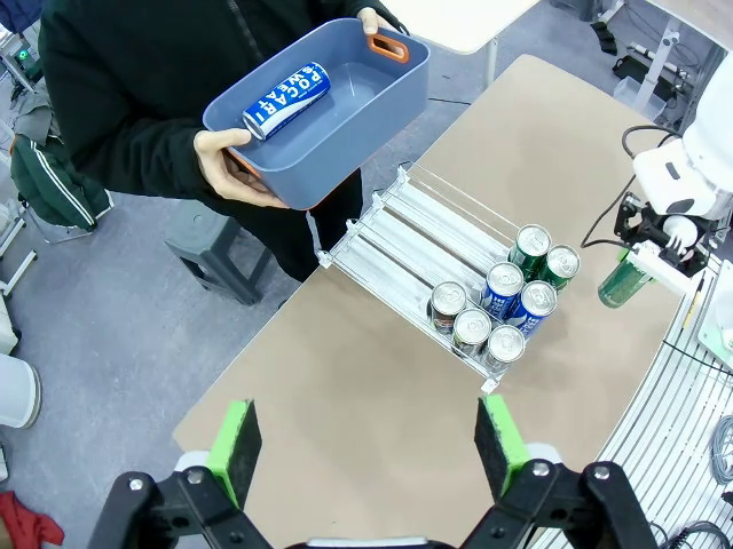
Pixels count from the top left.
Q1. Guess how far point [576, 392] is from the lens.
A1. 605 millimetres

Q2. Please estimate how far point [538, 74] lies from point [340, 256].
A2. 669 millimetres

Q3. What's the length of the vector from point [430, 340] to point [576, 392]?
A3. 268 millimetres

Q4. So how far away from us is point [194, 412] in this picture?
A4. 681 millimetres

Q5. Please tell me the depth of point [584, 359] as seen from the camera.
A5. 622 millimetres

Q6. Need the camera-distance difference: point [538, 74] minus point [430, 340].
A6. 192 millimetres

